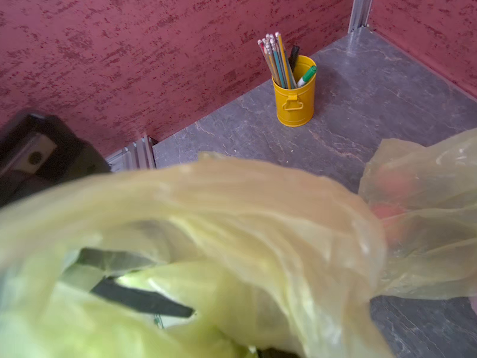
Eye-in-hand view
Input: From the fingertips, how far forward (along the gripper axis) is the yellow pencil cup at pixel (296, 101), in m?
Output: That'd be 0.385 metres.
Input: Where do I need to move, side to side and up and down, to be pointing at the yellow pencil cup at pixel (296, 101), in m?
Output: Shift 0.111 metres right and 0.029 metres up.
